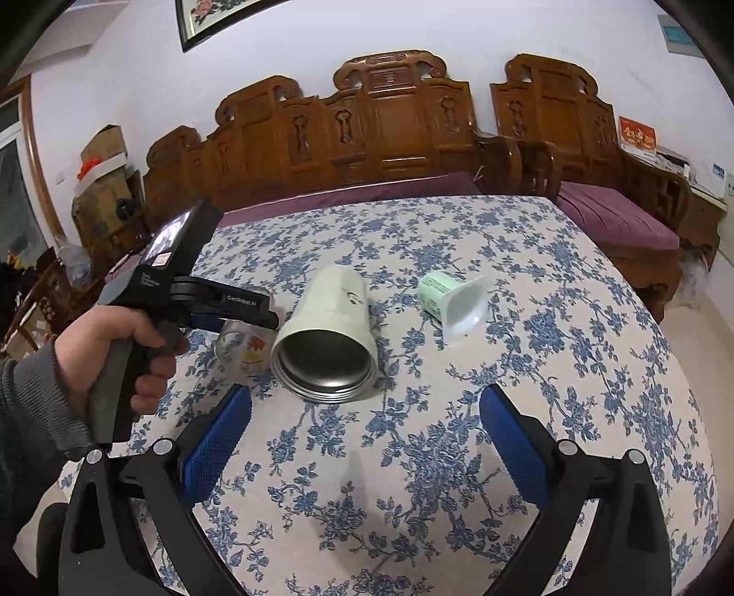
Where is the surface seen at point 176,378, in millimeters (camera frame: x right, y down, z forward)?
(-254, 93, 311)

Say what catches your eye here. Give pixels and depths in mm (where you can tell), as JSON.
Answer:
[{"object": "carved wooden sofa", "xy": [390, 124], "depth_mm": 1075}, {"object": "glass", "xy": [243, 344]}, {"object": "white steel-lined tumbler", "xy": [328, 339], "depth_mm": 262}]

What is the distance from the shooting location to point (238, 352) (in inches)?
13.09

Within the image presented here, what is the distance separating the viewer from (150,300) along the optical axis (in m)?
0.153

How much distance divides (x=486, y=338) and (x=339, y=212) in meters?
0.485

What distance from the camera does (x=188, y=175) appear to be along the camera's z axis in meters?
1.355

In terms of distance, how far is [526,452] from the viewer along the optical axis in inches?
2.83

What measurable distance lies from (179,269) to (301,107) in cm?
133.0

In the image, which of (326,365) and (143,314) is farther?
(326,365)

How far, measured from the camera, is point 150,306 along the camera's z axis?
0.157 metres

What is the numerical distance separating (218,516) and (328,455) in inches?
4.79

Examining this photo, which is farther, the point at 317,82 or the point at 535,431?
the point at 317,82

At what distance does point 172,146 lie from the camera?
1.267 meters

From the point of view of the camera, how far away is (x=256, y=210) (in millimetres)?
1223

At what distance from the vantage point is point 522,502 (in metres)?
0.151

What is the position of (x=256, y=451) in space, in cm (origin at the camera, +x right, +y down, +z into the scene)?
(-10.1, 13.2, 22.5)

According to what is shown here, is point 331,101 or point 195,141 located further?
point 195,141

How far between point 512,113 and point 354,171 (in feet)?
2.671
